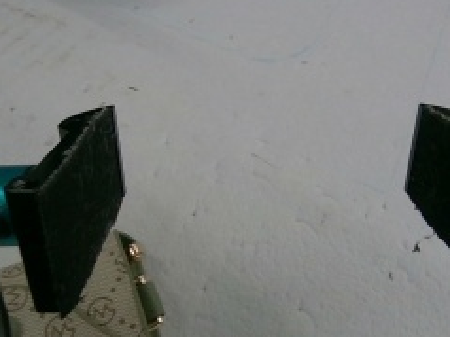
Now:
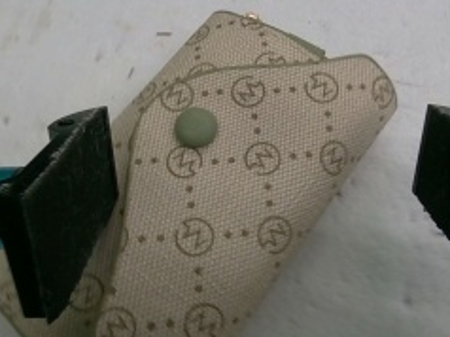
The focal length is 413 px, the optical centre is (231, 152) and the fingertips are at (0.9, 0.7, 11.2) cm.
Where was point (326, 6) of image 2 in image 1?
[242, 103]
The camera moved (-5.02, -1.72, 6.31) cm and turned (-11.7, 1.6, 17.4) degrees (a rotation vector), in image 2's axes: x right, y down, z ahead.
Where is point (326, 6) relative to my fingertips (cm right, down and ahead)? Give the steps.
Match in image 1: (242, 103)
Lens distortion: small
Without the rotation = (242, 103) rotated by (11.7, -1.6, -17.4) degrees = (202, 16)
Parallax in x = 202 - 326 = -124 px
Pixels from centre = 202 - 231 = -29 px
Depth = (focal length · move right - pixels from centre · move ahead) / parallax = (413 · (-5.02) - (-29) · 6.31) / (-124) = (-2073.26 - (-182.99)) / (-124) = -1890.27 / (-124) = 15.2 cm
Right of the camera = (x - centre x) · depth / focal length = (326 - 231) · 15.2 / 413 = 3.5 cm
Down from the camera = (y - centre y) · depth / focal length = (6 - 152) · 15.2 / 413 = -5.4 cm
From the fingertips = (right, down, depth) - fingertips = (3.5, -5.4, 15.2) - (0.9, 0.7, 11.2) = (2.6, -6.1, 4.0) cm
Is that point where the fingertips would close? no
